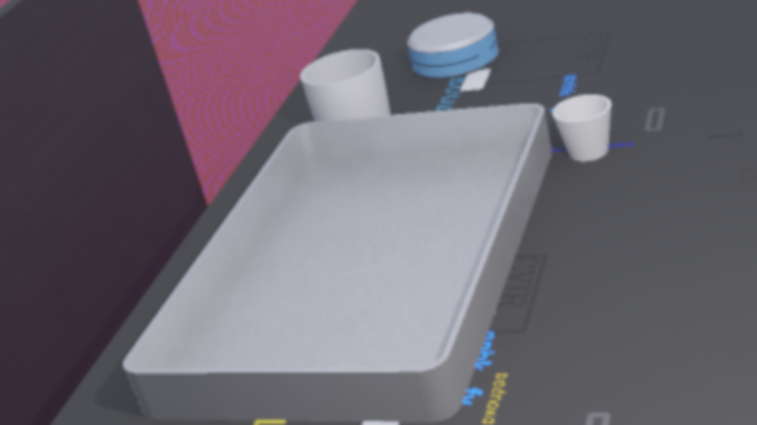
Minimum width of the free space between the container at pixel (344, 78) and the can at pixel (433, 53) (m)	0.071 m
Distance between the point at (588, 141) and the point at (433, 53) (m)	0.254 m
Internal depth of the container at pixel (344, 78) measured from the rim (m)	0.057 m
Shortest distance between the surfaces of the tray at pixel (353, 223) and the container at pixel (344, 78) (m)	0.022 m
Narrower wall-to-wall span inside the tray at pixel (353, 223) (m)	0.219 m
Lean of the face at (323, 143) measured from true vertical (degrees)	0°
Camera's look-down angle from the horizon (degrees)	28°
